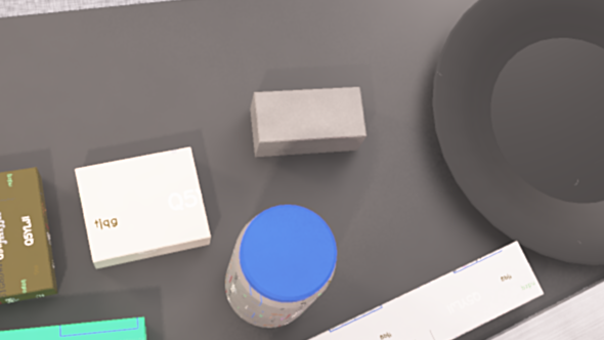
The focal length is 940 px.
Relative to the camera, the plate at x=577, y=119 sits at a depth of 778 mm.
The direct distance between the spot at pixel x=271, y=293 and the plate at x=577, y=119 works out to 344 mm.
The camera is separated from the spot at pixel x=540, y=205 by 748 mm.
The spot at pixel x=279, y=304 lies at roughly 592 mm from the camera.
The depth at the spot at pixel x=203, y=245 is 709 mm.
From where the picture was taken, the spot at pixel x=236, y=303 is about 663 mm away.
